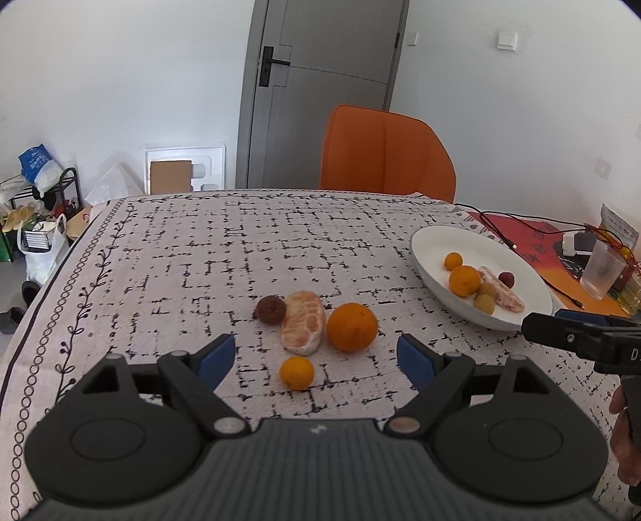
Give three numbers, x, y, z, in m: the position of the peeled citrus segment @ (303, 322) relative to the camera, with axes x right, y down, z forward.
-0.012, 0.046, 0.245
